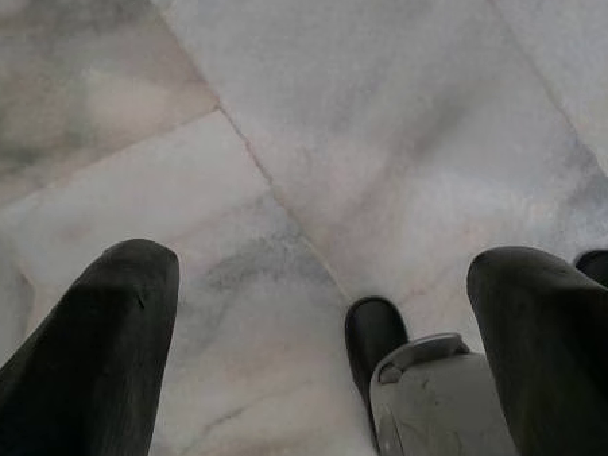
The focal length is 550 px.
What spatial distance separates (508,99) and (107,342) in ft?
2.116

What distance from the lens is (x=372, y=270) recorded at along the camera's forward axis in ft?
2.075

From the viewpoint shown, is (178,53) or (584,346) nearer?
(584,346)

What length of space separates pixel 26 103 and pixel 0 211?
0.132 m

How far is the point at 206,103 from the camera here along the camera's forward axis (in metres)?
0.639

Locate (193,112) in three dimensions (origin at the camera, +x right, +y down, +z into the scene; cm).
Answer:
(-12.9, -13.4, 63.9)

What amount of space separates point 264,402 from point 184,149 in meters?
0.308

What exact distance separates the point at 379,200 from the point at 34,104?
42.2cm

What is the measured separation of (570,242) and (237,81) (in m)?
0.422

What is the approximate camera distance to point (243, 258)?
63.6 centimetres

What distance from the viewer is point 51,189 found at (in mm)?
643

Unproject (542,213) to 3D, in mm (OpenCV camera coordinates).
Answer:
(270, -16, 631)

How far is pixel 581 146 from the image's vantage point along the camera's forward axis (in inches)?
24.92

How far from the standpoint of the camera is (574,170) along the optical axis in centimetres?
63.2

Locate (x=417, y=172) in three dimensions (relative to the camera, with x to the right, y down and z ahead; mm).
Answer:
(129, -63, 634)

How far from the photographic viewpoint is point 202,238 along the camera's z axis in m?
0.638

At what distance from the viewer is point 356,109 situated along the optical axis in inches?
25.04

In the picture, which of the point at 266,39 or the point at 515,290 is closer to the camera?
the point at 515,290

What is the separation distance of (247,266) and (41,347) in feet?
1.883

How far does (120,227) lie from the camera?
64.0cm
